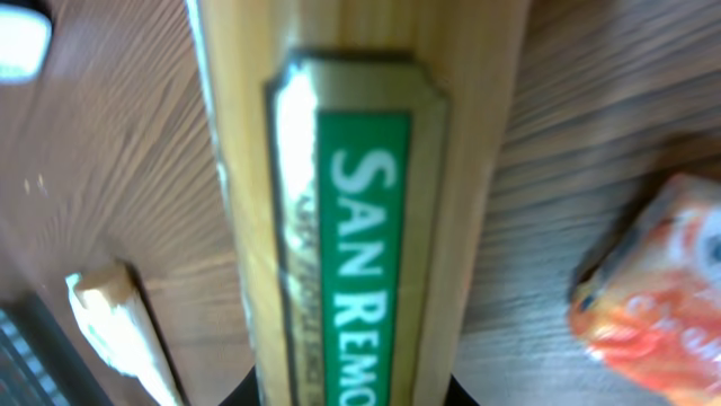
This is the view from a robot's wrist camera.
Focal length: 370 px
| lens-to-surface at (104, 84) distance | 0.281 m |
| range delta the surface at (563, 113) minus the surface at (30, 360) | -0.433 m |
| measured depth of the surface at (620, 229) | 0.140 m |
